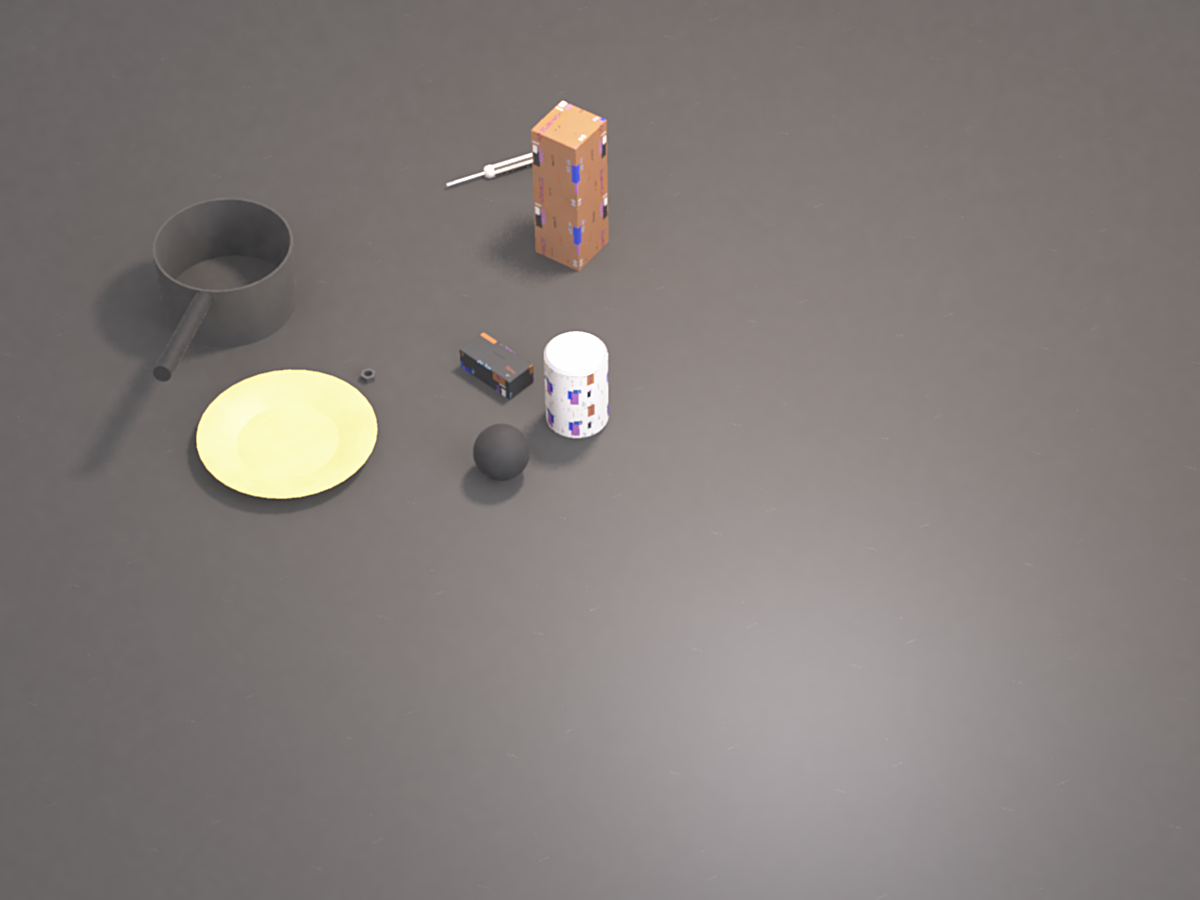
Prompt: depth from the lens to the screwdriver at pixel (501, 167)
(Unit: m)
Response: 4.36 m

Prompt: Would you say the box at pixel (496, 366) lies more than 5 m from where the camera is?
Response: no

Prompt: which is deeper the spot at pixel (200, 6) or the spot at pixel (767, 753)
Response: the spot at pixel (200, 6)

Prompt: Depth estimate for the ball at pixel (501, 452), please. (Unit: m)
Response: 3.95 m

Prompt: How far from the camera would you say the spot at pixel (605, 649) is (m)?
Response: 3.81 m

